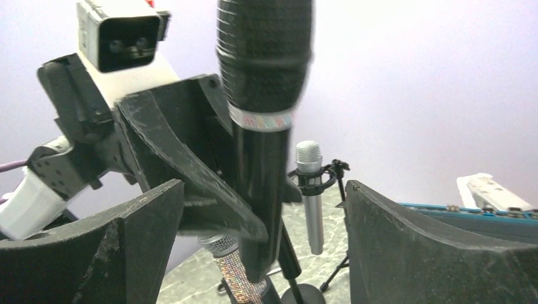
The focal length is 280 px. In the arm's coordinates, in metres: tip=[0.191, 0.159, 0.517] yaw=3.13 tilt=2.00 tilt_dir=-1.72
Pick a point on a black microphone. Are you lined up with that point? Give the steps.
Black microphone: pixel (264, 52)
Where the gripper would land if lowered straight down: (263, 185)
Offset right in the picture ≈ 0.021 m
Offset up in the picture ≈ -0.010 m (measured parallel to the ground, though from here the point appears above the landing spot)
Picture right, in the arm's axes = (cos(yaw), sin(yaw)) = (cos(3.13), sin(3.13)) = (-1.000, 0.012)
Picture up, in the arm's axes = (-sin(yaw), cos(yaw)) = (-0.012, -1.000)
Move = offset right × picture right + offset up × picture up = 0.021 × (-1.000, 0.012) + (-0.010) × (-0.012, -1.000) = (-0.021, 0.010) m
Target = tip + move = (0.191, 0.159) + (-0.021, 0.010) = (0.170, 0.169) m
Length of the move = √((-0.021)² + 0.010²) = 0.023 m
Lined up (within 0.02 m)? 0.023 ≥ 0.02, so no
